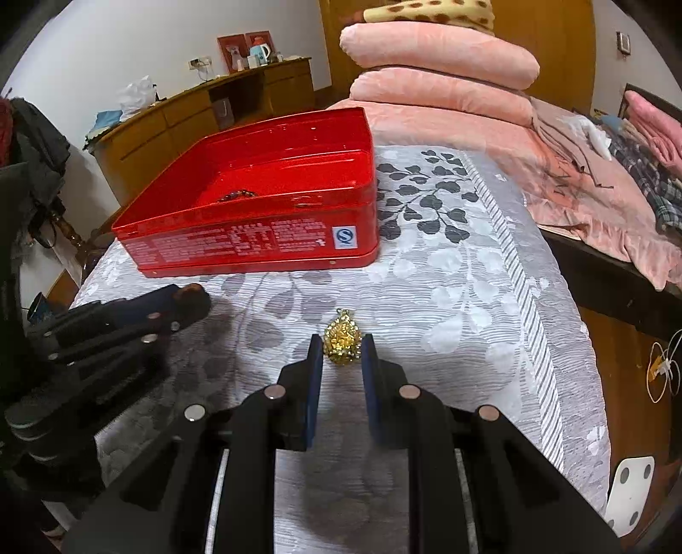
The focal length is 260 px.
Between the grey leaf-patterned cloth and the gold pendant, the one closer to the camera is the gold pendant.
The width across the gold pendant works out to 0.7 inches.
